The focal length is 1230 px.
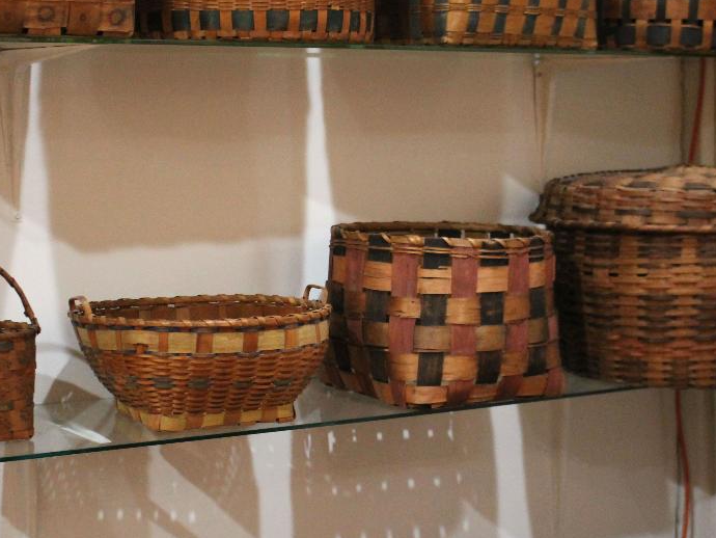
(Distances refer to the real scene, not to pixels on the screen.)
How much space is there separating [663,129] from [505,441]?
587 millimetres

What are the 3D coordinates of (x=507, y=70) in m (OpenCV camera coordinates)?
(0.23, -0.30, 1.89)

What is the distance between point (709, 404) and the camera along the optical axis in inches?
83.6

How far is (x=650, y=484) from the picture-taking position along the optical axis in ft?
6.90

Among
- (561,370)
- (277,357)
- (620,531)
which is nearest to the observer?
(277,357)

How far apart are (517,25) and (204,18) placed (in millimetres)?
410

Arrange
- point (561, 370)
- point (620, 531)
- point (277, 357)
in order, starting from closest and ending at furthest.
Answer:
1. point (277, 357)
2. point (561, 370)
3. point (620, 531)

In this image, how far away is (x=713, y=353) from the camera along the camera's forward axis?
172 cm

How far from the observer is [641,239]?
5.58ft

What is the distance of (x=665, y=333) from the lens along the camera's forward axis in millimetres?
1712

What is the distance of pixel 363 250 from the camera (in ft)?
5.15

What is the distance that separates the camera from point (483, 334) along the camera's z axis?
153cm

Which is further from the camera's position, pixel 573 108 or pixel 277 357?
pixel 573 108

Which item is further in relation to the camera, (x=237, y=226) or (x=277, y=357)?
(x=237, y=226)

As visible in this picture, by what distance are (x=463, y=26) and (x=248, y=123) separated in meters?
0.34

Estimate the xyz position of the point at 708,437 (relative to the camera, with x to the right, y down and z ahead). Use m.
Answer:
(0.61, 0.29, 2.13)

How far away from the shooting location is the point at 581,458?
79.7 inches

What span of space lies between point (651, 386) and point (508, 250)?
0.35 metres

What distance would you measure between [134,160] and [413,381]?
1.58ft

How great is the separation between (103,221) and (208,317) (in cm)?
19

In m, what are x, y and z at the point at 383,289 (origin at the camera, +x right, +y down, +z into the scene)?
(0.03, 0.03, 1.55)

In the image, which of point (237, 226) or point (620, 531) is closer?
point (237, 226)

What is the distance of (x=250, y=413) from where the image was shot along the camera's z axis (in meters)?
1.46
